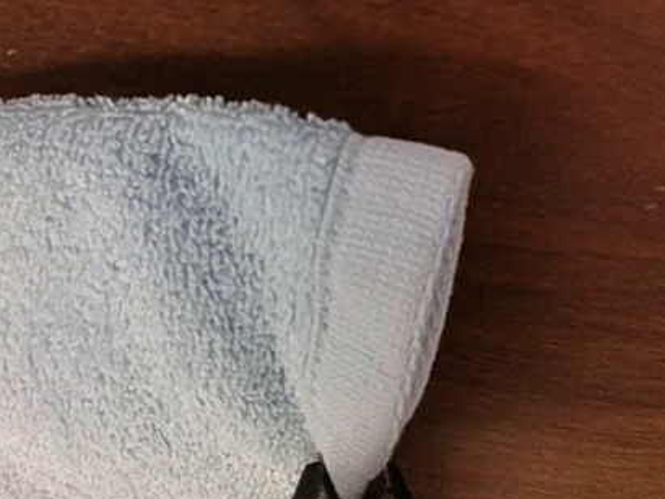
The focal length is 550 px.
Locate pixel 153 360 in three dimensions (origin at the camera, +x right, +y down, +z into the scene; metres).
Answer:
(-0.035, 0.022, 0.104)

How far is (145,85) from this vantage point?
96 mm

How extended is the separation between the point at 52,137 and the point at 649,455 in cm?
14.4

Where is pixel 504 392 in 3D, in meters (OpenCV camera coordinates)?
(0.035, 0.030, 0.107)

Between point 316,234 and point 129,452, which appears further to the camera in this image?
point 129,452

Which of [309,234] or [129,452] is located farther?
[129,452]

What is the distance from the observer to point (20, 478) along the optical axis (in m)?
0.124

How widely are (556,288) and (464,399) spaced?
0.096ft

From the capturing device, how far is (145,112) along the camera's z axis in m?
0.088

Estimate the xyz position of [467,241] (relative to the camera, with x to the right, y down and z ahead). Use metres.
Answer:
(0.024, -0.001, 0.098)

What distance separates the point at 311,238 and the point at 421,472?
0.202ft

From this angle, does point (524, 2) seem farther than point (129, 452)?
No

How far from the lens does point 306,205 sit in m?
0.090

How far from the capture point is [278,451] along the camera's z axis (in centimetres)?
10.6

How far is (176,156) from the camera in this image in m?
0.090

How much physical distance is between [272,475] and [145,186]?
0.208 ft

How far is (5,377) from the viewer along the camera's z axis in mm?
113

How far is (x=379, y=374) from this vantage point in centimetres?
9.4

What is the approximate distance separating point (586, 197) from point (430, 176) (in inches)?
1.22

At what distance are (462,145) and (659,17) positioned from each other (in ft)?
0.145

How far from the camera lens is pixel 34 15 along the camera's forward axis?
94mm
